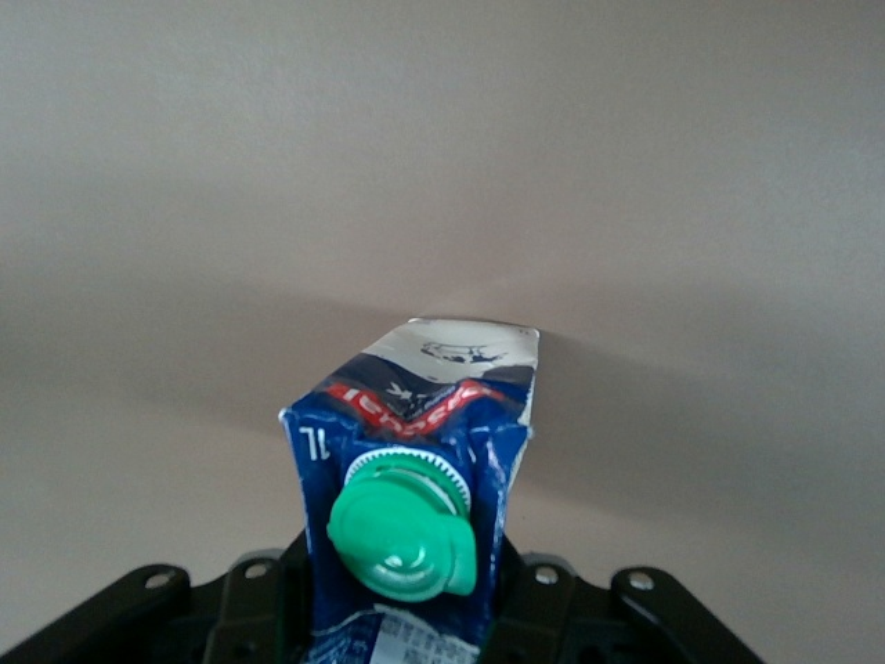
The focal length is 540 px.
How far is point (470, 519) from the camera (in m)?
0.112
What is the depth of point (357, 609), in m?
0.119
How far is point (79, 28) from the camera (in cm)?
29.2
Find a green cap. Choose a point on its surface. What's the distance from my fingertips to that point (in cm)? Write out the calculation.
Where the fingertips would meet: at (410, 529), depth ~ 16.4 cm
Green cap: at (401, 533), depth ~ 10.3 cm
Forward = object depth - fingertip depth = 10.3 - 16.4 = -6.1 cm
Right of the fingertips ~ 0.2 cm
Down from the fingertips ~ -2.1 cm
Total distance = sqrt(forward**2 + right**2 + down**2) = sqrt((-6.1)**2 + 0.2**2 + (-2.1)**2) = 6.5 cm
